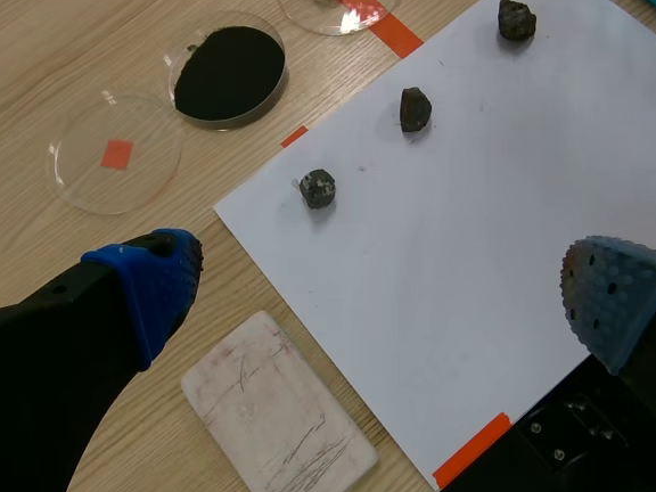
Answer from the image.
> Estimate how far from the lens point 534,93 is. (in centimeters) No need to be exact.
28
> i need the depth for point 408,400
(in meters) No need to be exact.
0.24
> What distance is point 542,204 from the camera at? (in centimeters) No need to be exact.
26
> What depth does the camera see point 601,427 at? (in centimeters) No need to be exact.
23
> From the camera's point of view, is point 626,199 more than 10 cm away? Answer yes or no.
Yes
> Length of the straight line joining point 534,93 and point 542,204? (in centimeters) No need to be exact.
8
